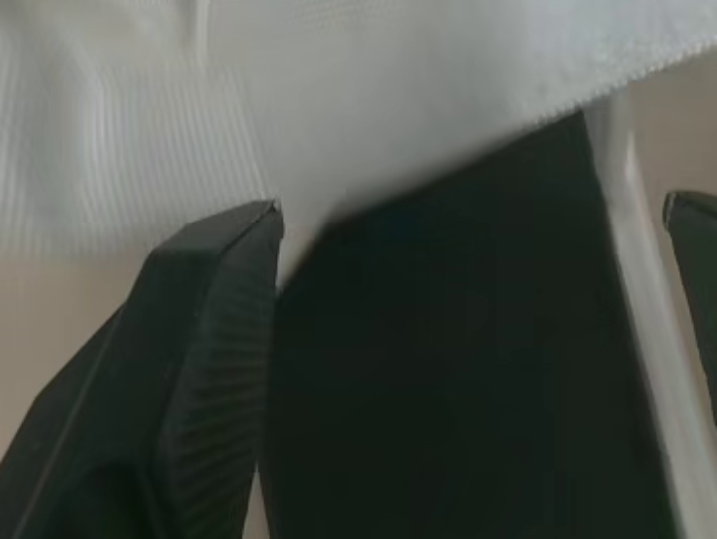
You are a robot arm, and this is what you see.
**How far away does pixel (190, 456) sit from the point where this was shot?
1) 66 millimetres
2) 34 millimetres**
1

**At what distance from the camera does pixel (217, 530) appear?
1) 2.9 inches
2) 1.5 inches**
1

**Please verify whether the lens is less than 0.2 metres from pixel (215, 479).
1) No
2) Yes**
2

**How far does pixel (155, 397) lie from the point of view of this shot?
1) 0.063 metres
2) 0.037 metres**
1

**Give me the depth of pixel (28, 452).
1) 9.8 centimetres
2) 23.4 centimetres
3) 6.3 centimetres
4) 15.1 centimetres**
3

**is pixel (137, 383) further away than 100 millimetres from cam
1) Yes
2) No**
2

